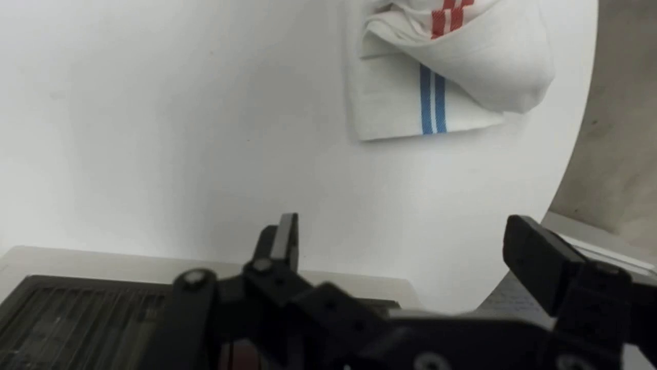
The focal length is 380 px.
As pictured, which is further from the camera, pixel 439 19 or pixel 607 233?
pixel 607 233

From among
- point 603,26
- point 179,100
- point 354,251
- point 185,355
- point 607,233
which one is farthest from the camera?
point 607,233

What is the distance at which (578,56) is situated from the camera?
43.4cm

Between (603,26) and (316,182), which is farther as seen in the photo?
(603,26)

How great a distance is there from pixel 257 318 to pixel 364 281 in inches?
15.01

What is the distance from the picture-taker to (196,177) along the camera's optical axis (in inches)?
15.77

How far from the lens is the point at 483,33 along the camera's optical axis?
0.916 feet

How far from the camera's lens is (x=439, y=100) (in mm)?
382

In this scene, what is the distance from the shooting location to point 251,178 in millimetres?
412

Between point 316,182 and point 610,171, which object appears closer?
point 316,182

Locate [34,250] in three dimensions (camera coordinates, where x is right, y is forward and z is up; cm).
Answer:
(-31.4, 40.1, -6.9)

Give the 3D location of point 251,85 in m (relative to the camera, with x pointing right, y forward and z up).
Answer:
(-0.078, 0.376, 0.100)

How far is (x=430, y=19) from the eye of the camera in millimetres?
307

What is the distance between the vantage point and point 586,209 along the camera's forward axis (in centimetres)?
143.6

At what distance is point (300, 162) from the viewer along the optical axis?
0.415 m

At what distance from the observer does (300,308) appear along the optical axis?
0.091 meters

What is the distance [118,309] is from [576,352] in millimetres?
392

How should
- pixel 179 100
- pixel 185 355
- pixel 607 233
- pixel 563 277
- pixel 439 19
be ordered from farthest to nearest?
pixel 607 233 > pixel 179 100 > pixel 439 19 > pixel 563 277 > pixel 185 355

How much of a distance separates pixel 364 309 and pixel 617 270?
0.278 feet

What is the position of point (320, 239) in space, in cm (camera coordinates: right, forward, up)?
(-1.2, 45.5, -6.4)

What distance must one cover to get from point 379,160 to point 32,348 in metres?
0.363

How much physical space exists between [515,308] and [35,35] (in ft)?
2.994

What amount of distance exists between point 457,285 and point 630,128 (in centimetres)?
126.1
